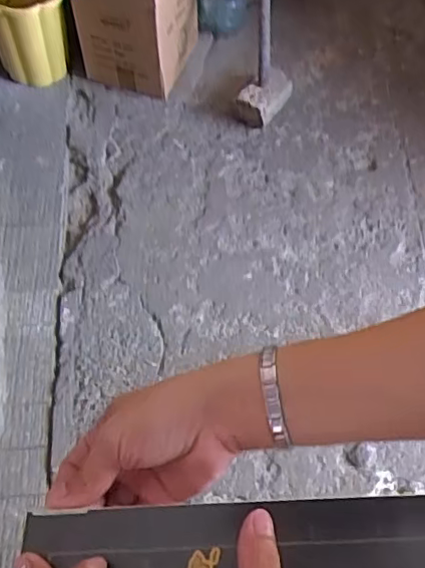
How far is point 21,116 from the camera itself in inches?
60.21

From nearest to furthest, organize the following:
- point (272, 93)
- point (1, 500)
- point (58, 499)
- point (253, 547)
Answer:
point (253, 547), point (58, 499), point (1, 500), point (272, 93)

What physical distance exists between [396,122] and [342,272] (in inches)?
21.15

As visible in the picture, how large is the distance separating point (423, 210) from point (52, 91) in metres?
0.981

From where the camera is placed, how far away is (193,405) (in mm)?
335

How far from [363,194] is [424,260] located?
0.250 m

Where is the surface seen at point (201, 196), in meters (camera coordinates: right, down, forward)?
(-0.024, -0.211, 1.436)

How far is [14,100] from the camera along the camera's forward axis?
152.4cm

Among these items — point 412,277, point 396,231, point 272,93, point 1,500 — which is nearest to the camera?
point 1,500

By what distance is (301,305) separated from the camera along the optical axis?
1.202 m

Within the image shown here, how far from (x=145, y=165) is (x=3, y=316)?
0.511m

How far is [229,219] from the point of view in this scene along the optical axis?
1385 mm

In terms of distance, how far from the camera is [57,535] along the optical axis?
0.330 meters

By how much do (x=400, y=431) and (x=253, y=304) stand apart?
0.908 m

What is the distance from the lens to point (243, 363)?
0.339 m

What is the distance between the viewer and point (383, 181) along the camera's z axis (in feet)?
4.649

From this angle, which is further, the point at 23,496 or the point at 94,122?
the point at 94,122

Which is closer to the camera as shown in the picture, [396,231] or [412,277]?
[412,277]

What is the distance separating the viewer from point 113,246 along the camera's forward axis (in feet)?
4.408

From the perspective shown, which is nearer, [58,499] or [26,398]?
[58,499]

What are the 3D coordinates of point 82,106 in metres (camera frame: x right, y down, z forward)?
(-0.343, -0.468, 1.613)

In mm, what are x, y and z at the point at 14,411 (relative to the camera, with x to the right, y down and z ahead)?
(-383, 249, 1137)

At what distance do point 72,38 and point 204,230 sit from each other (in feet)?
2.043
